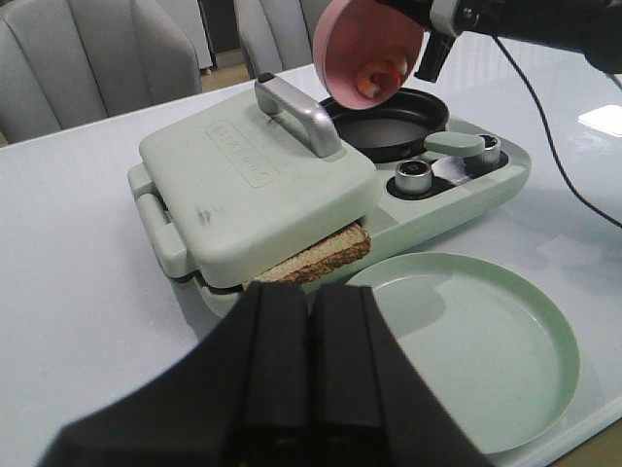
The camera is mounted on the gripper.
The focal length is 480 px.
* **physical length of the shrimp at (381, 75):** 61 mm
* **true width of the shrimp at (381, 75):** 36 mm
